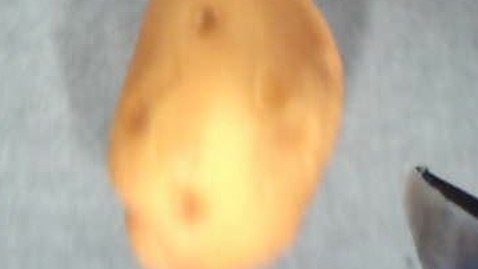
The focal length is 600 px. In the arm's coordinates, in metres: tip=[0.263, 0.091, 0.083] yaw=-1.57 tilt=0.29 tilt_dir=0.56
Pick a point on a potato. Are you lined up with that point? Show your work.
Potato: at (228, 117)
Going straight down, the gripper lands at: (224, 149)
Error right in the picture ≈ 0.001 m
Error up in the picture ≈ 0.009 m
Picture right, in the arm's axes = (cos(yaw), sin(yaw)) = (cos(-1.57), sin(-1.57)) = (0.001, -1.000)
Picture up, in the arm's axes = (-sin(yaw), cos(yaw)) = (1.000, 0.001)
Move = error right × picture right + error up × picture up = 0.001 × (0.001, -1.000) + 0.009 × (1.000, 0.001) = (0.009, -0.001) m
Goal = tip + move = (0.263, 0.091) + (0.009, -0.001) = (0.272, 0.090) m
Length of the move = √(0.009² + (-0.001)²) = 0.009 m
Lined up (within 0.02 m)? 0.009 < 0.02, so yes
